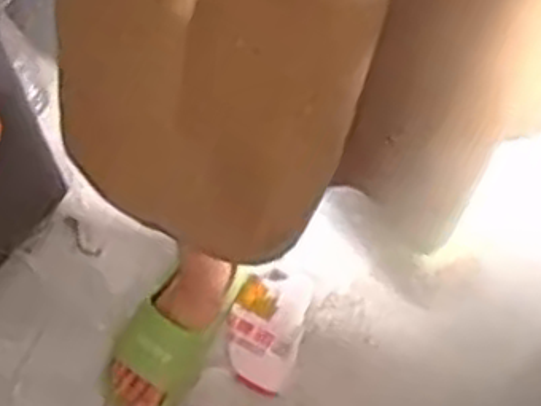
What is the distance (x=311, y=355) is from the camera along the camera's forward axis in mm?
1361

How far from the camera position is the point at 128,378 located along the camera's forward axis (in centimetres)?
133.3

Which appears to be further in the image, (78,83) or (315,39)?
(78,83)

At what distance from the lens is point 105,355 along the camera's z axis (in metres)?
1.389

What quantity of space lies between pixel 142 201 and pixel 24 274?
544 mm

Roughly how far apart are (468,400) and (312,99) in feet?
2.273

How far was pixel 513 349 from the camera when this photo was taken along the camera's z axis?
1.322 meters

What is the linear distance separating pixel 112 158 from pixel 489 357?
63.1 centimetres

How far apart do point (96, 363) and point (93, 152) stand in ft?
1.672

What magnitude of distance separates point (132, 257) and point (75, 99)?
54.8cm

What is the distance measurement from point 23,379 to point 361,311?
468mm

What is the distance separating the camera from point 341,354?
1.357 metres

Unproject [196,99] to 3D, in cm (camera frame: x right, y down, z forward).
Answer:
(-5.7, -8.0, 77.8)

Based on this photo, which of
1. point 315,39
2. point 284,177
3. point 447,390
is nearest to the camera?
point 315,39

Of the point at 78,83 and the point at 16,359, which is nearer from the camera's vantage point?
the point at 78,83

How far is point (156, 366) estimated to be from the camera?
1.318 metres

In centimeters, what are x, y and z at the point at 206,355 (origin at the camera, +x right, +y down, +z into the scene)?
(-8.7, 20.5, 136.1)

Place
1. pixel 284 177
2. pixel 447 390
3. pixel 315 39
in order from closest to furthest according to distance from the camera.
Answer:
pixel 315 39
pixel 284 177
pixel 447 390

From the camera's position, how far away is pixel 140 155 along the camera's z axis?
883mm

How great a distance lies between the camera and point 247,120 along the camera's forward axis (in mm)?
790

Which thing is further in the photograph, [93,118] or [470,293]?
[470,293]

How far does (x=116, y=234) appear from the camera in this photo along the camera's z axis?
1444 mm

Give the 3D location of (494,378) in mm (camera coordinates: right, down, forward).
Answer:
(288, 226, 1317)
